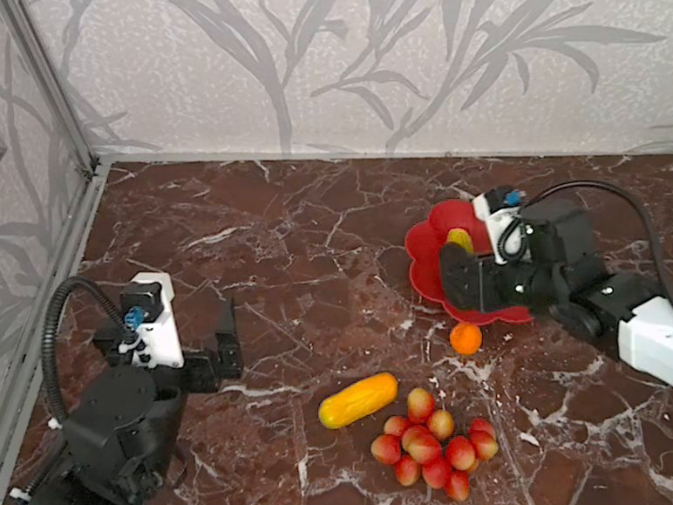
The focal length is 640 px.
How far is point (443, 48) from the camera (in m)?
1.104
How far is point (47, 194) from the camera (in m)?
1.150
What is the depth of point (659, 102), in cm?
119.7
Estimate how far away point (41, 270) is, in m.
1.121
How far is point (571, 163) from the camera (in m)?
1.233
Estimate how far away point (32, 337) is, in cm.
104.4
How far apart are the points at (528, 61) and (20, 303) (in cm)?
95.5
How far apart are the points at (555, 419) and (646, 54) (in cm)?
64.3
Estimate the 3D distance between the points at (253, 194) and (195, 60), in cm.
25.7
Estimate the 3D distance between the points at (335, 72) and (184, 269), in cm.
42.9
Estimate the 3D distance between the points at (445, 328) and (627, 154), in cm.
55.8
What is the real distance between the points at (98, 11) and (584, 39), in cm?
80.4
